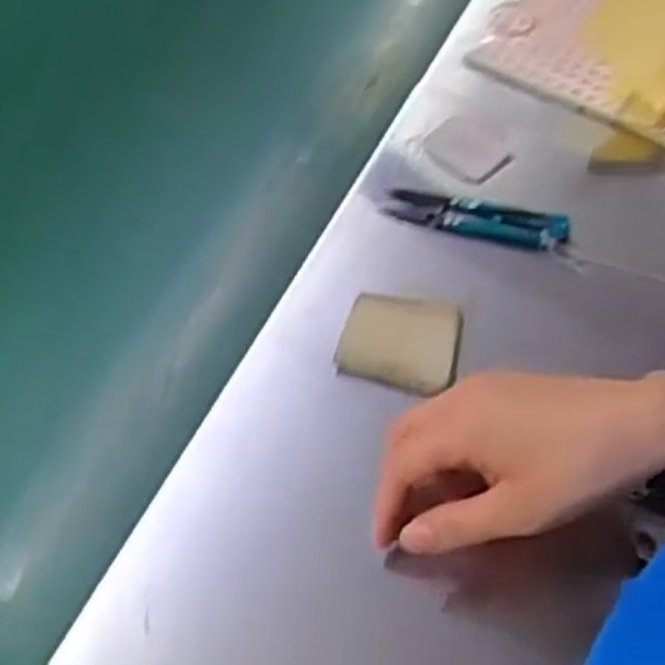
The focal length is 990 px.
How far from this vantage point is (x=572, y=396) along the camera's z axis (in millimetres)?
430

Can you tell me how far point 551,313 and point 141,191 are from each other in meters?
0.570

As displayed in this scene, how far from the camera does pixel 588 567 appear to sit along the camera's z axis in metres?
0.508

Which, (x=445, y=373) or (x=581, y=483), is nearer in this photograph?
(x=581, y=483)

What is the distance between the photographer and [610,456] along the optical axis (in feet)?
1.357

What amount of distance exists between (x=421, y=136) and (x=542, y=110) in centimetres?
7.9

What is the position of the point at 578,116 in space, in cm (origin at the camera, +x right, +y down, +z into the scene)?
(15.2, -13.4, 61.7)

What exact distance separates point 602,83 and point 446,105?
0.313ft

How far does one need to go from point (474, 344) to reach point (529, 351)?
3.1cm

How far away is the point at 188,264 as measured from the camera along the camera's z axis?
1057mm

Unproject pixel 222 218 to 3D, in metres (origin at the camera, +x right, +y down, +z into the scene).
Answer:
(-0.117, -0.122, 1.049)

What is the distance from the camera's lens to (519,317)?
565mm

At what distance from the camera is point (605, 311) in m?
0.554

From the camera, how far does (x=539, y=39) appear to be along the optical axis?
63.7 centimetres

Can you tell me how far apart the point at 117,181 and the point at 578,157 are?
1.773 feet

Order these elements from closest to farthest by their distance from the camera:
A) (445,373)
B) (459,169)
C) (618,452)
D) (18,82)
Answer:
(618,452)
(445,373)
(459,169)
(18,82)

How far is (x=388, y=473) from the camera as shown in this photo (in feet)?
1.504

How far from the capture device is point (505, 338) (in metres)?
0.569

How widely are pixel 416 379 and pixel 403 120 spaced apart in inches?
7.20

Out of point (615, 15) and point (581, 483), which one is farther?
point (615, 15)

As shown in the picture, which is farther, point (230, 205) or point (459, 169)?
point (230, 205)

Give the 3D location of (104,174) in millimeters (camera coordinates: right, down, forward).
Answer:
(-234, -162, 1000)

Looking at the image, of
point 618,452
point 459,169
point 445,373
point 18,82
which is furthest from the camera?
point 18,82
